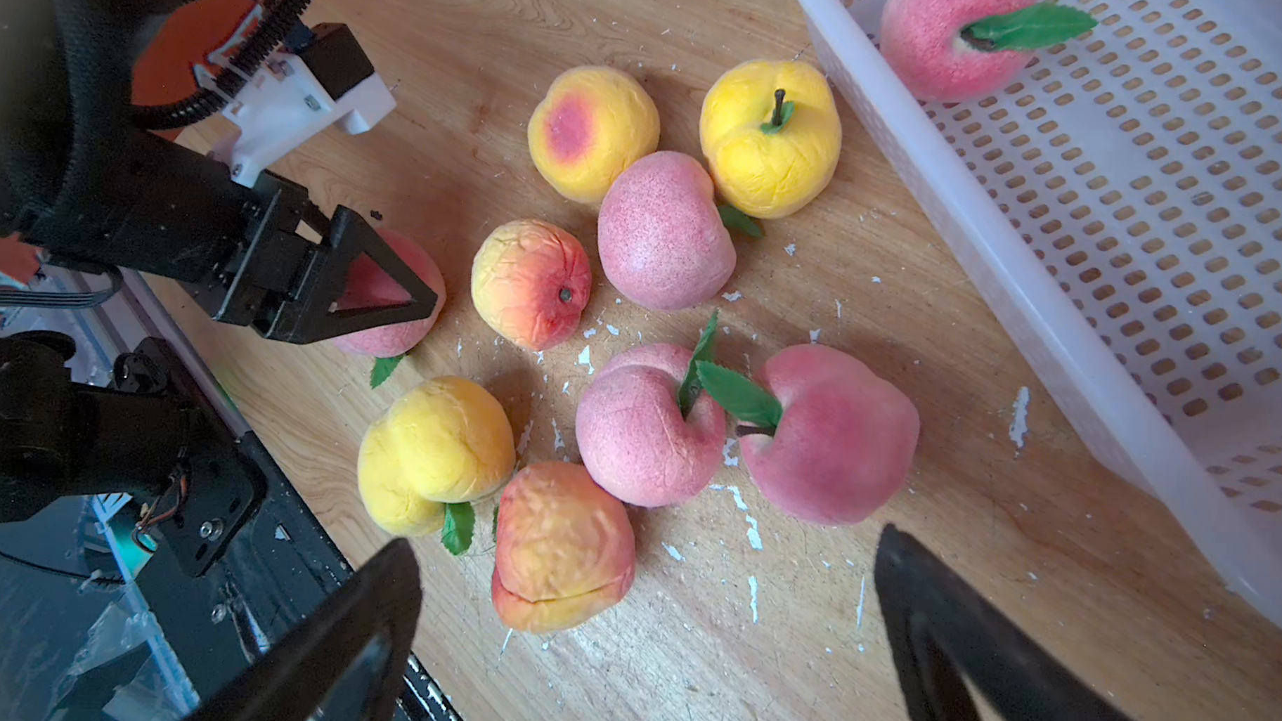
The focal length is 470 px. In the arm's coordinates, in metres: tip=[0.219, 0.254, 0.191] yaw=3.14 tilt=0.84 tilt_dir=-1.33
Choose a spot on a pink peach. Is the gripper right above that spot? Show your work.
Pink peach: pixel (651, 452)
Going straight down, the gripper lands at: (736, 509)
Gap right in the image ≈ -0.029 m
Gap up in the image ≈ 0.024 m
Image right, in the arm's axes = (cos(yaw), sin(yaw)) = (cos(3.14), sin(3.14)) = (-1.000, 0.002)
Image up, in the arm's axes = (-sin(yaw), cos(yaw)) = (-0.002, -1.000)
Move = gap right × image right + gap up × image up = -0.029 × (-1.000, 0.002) + 0.024 × (-0.002, -1.000) = (0.029, -0.024) m
Target = tip + move = (0.219, 0.254) + (0.029, -0.024) = (0.248, 0.230) m
Distance to move = √(0.029² + (-0.024)²) = 0.038 m
Lined up (within 0.02 m)? 0.038 ≥ 0.02, so no
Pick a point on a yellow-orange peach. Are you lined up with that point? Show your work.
Yellow-orange peach: pixel (566, 537)
Going straight down, the gripper lands at: (736, 509)
Gap right in the image ≈ -0.071 m
Gap up in the image ≈ -0.010 m
Image right, in the arm's axes = (cos(yaw), sin(yaw)) = (cos(3.14), sin(3.14)) = (-1.000, 0.002)
Image up, in the arm's axes = (-sin(yaw), cos(yaw)) = (-0.002, -1.000)
Move = gap right × image right + gap up × image up = -0.071 × (-1.000, 0.002) + (-0.010) × (-0.002, -1.000) = (0.071, 0.010) m
Target = tip + move = (0.219, 0.254) + (0.071, 0.010) = (0.290, 0.264) m
Distance to move = √(0.071² + 0.010²) = 0.072 m
Lined up (within 0.02 m)? 0.072 ≥ 0.02, so no
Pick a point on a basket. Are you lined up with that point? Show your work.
Basket: pixel (1124, 191)
Going straight down, the gripper lands at: (736, 509)
Gap right in the image ≈ 0.208 m
Gap up in the image ≈ 0.146 m
Image right, in the arm's axes = (cos(yaw), sin(yaw)) = (cos(3.14), sin(3.14)) = (-1.000, 0.002)
Image up, in the arm's axes = (-sin(yaw), cos(yaw)) = (-0.002, -1.000)
Move = gap right × image right + gap up × image up = 0.208 × (-1.000, 0.002) + 0.146 × (-0.002, -1.000) = (-0.208, -0.146) m
Target = tip + move = (0.219, 0.254) + (-0.208, -0.146) = (0.011, 0.108) m
Distance to move = √((-0.208)² + (-0.146)²) = 0.254 m
Lined up (within 0.02 m)? 0.254 ≥ 0.02, so no
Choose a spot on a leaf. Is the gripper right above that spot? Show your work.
Leaf: pixel (1044, 24)
Going straight down, the gripper lands at: (736, 509)
Gap right in the image ≈ 0.155 m
Gap up in the image ≈ 0.194 m
Image right, in the arm's axes = (cos(yaw), sin(yaw)) = (cos(3.14), sin(3.14)) = (-1.000, 0.002)
Image up, in the arm's axes = (-sin(yaw), cos(yaw)) = (-0.002, -1.000)
Move = gap right × image right + gap up × image up = 0.155 × (-1.000, 0.002) + 0.194 × (-0.002, -1.000) = (-0.155, -0.194) m
Target = tip + move = (0.219, 0.254) + (-0.155, -0.194) = (0.064, 0.060) m
Distance to move = √((-0.155)² + (-0.194)²) = 0.248 m
Lined up (within 0.02 m)? 0.248 ≥ 0.02, so no
